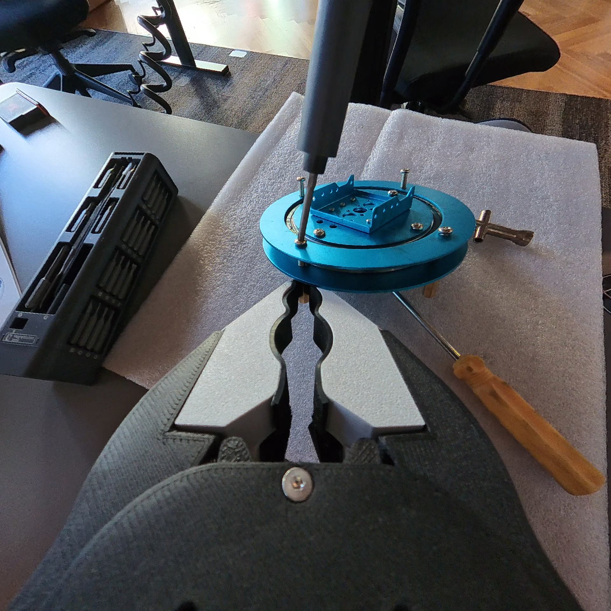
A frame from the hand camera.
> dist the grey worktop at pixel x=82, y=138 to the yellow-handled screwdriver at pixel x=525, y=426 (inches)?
17.6 in
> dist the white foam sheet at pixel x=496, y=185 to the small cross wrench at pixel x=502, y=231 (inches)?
2.2 in
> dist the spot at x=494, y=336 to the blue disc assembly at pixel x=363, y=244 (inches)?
4.1 in
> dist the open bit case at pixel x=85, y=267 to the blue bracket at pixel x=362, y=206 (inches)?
6.6 in
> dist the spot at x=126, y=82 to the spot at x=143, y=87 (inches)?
75.5 in
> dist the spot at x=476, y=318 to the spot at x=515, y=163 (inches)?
5.8 in
